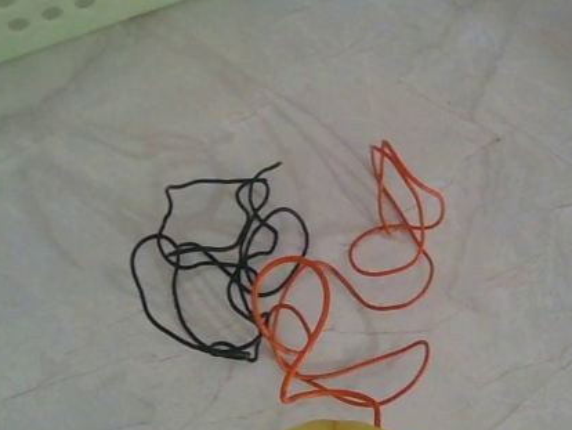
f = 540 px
Prompt: How far is the spot at [503, 127] from me, looking through this camera? Answer in a sentence.
Response: That's 273 mm.

Prompt: How far is the spot at [518, 232] from me, looking through this camera? Answer in a sentence.
Response: That's 254 mm.

Prompt: How far is the spot at [239, 151] from me, looking through this camera? Answer in a sentence.
Response: That's 258 mm.

Prompt: How far is the spot at [549, 85] from me, looking through this camera? Answer in a sentence.
Response: That's 285 mm.

Prompt: How far is the spot at [415, 144] from me, looking through this camera? Answer in a sentence.
Response: That's 266 mm.

